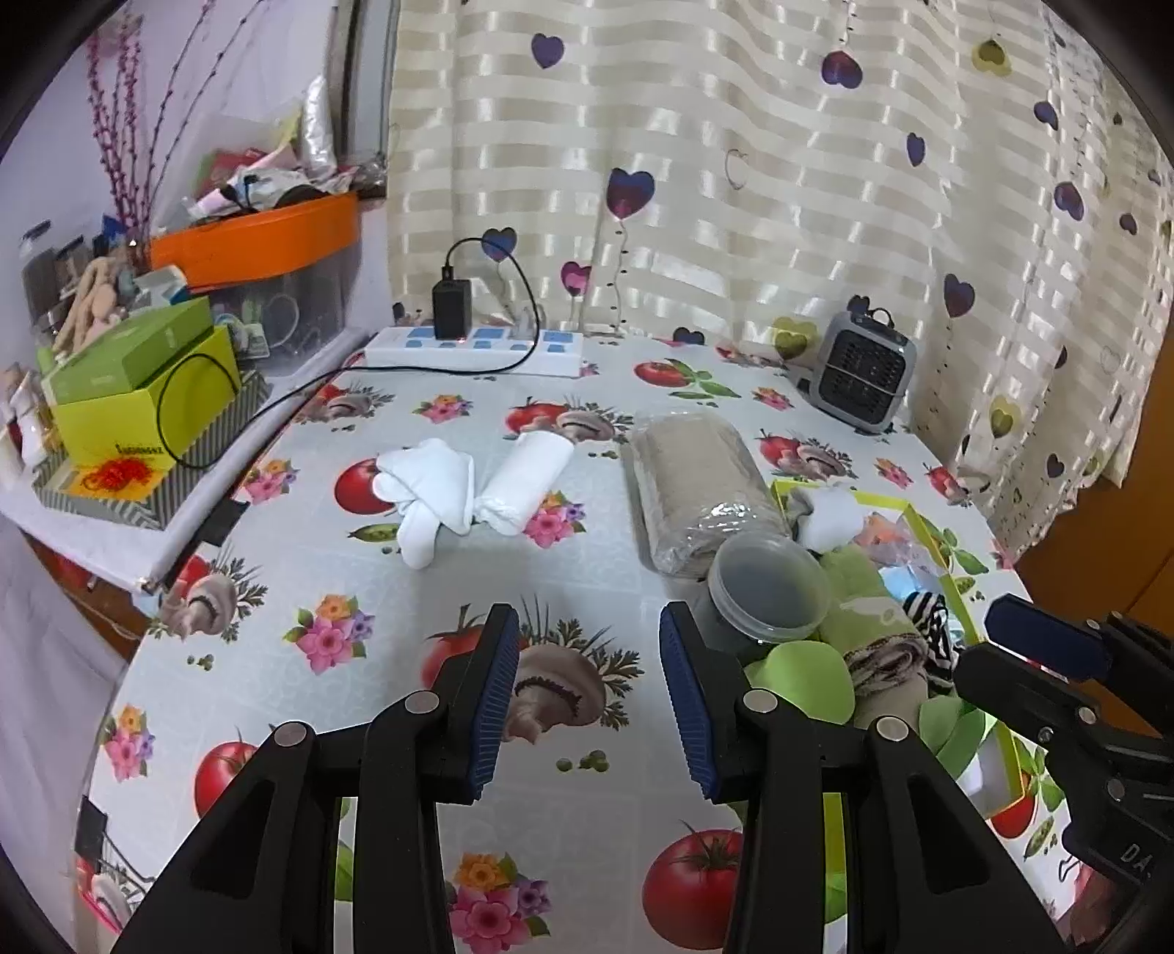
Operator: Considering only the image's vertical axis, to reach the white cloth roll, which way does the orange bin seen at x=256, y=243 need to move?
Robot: Down
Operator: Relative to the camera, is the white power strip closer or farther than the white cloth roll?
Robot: Farther
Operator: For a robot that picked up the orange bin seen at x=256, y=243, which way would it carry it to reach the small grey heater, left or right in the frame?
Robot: Right
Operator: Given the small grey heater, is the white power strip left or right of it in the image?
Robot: Left
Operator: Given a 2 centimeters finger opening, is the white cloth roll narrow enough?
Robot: No
